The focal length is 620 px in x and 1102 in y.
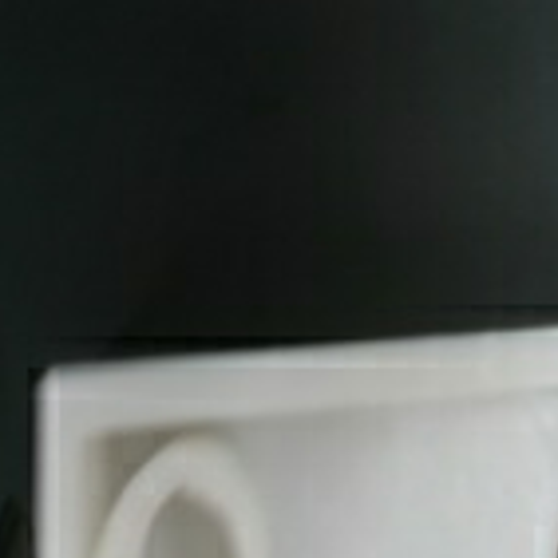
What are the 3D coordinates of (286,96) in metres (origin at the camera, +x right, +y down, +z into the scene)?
(0.002, -0.025, 0.149)

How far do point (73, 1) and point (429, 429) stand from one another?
0.334 ft

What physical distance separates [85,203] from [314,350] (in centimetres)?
5.7

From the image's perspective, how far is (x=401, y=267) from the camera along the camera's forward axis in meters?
0.149

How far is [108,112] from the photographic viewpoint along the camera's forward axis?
0.147 meters

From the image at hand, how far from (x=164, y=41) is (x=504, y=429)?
0.095 meters

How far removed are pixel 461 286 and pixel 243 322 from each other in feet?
0.169

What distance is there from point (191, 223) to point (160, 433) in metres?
0.028

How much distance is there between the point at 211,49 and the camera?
149 millimetres

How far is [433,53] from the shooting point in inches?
5.97

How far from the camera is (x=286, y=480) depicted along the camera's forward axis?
0.477 ft

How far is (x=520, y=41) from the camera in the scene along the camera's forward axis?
6.01 inches

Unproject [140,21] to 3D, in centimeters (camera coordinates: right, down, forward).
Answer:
(-3.3, -3.5, 14.8)

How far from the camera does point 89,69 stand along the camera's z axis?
0.147m

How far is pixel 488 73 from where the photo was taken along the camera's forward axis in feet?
0.499

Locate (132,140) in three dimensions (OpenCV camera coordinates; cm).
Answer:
(-3.5, -1.9, 14.7)

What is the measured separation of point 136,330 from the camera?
0.475 ft

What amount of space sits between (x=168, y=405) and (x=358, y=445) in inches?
1.75
